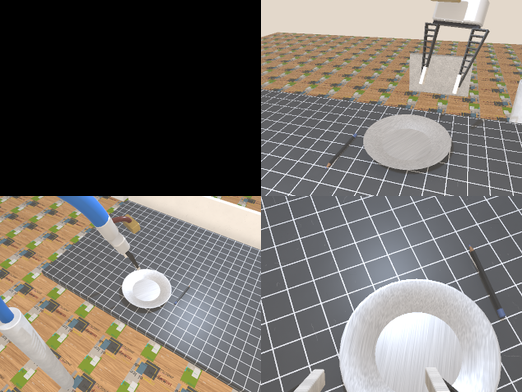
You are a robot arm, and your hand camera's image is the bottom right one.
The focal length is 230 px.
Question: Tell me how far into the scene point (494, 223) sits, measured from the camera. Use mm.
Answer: 366

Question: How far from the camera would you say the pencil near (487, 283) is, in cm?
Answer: 31.6

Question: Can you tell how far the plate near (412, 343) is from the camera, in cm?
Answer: 28.4

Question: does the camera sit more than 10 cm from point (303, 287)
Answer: yes

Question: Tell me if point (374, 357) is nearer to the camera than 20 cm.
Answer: no

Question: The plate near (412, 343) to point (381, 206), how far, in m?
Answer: 0.221

